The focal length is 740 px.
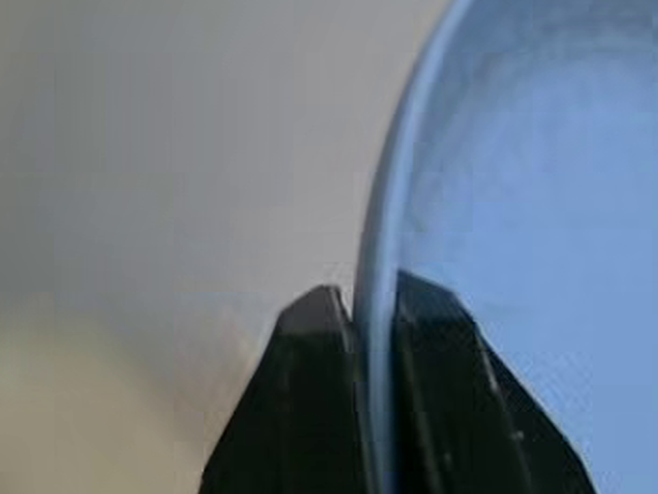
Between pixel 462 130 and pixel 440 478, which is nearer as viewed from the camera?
pixel 440 478

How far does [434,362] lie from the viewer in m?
0.072

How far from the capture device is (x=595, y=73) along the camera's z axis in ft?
0.472

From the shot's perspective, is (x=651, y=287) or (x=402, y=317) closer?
(x=402, y=317)

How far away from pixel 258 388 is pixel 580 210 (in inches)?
3.47

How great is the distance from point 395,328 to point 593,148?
0.279 ft

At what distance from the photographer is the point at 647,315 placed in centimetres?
14.1

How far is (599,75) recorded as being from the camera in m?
0.144

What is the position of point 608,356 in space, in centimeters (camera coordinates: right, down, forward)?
(4.9, 1.9, 13.1)

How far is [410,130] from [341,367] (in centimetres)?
3.2

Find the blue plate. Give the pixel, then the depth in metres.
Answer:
(630, 283), 0.141 metres

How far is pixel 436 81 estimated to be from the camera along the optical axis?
4.37 inches

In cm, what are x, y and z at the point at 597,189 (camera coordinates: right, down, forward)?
(5.0, -1.1, 14.2)

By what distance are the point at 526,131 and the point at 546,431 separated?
0.077 m

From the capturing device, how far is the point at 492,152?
12.8 cm

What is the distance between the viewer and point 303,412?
6.8 centimetres

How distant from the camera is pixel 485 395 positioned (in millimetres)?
69

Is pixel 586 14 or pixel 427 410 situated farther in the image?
pixel 586 14
